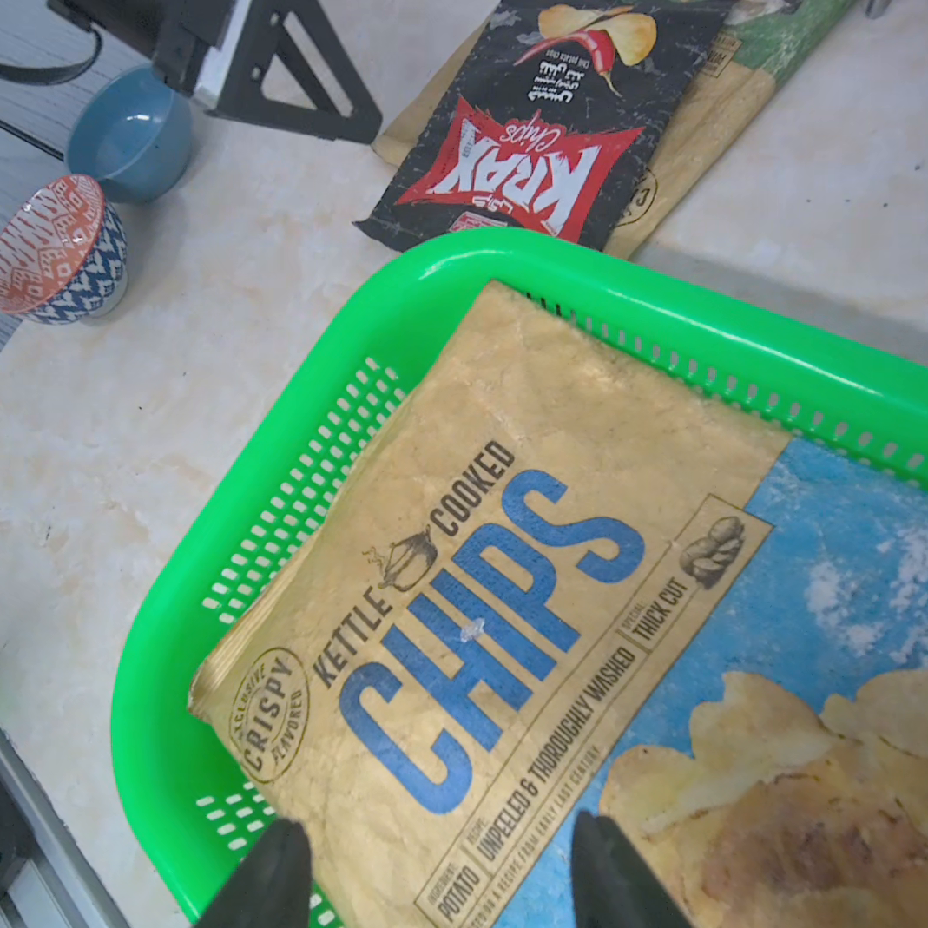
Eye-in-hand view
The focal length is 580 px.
- left/right shift for the green basket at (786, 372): right 10.9 cm
- forward reach from fingertips to the green basket: 12.2 cm
